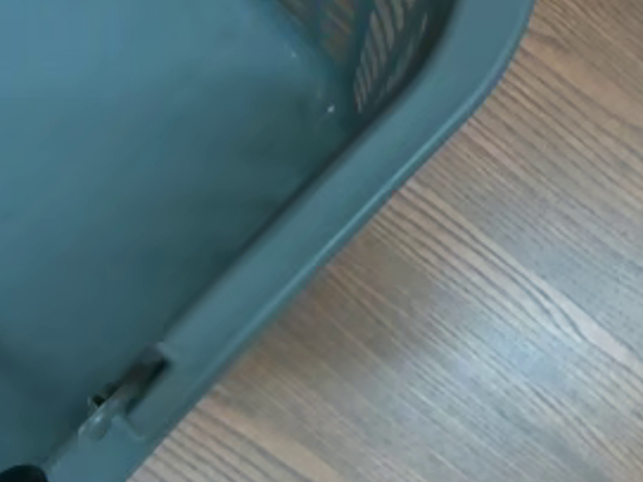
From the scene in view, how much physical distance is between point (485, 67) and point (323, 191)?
4.7cm

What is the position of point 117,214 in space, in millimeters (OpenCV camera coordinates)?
(-112, -15, 466)

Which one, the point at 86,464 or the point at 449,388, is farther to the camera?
the point at 449,388

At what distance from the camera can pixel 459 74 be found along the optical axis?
0.575ft

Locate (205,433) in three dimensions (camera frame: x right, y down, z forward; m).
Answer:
(-0.064, 0.110, 0.462)

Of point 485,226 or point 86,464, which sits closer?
point 86,464

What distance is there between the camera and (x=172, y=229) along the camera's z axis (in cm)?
46.3

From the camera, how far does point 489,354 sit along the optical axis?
44.9 cm

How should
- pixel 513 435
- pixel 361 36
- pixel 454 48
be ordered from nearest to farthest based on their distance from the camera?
1. pixel 454 48
2. pixel 361 36
3. pixel 513 435

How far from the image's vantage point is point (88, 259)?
18.35 inches

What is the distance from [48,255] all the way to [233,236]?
102 mm

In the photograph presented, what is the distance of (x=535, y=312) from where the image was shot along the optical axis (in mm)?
448

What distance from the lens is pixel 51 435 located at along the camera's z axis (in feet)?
1.507

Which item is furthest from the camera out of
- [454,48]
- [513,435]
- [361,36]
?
[513,435]

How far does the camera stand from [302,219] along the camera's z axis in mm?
177

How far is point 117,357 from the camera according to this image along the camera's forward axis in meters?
0.461

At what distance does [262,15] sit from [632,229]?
0.254 m

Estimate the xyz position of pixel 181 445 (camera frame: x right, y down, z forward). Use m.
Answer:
(-0.077, 0.116, 0.463)

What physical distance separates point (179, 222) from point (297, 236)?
0.969 feet

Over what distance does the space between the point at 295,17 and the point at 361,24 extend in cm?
10.2

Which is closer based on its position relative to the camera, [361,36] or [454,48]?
[454,48]

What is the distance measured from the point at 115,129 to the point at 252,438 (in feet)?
0.634

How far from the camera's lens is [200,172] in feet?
1.521
